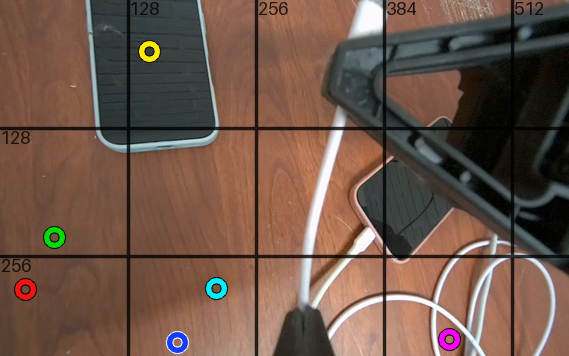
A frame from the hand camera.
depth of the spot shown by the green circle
6.0 inches.
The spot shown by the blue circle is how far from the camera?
6.1 inches.
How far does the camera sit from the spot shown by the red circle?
5.7 inches.
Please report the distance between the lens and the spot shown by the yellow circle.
7.2 inches.
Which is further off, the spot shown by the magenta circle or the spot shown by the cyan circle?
The spot shown by the magenta circle.
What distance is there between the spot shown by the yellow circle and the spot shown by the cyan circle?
6.3 inches.
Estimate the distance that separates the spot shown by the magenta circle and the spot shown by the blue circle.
8.4 inches.
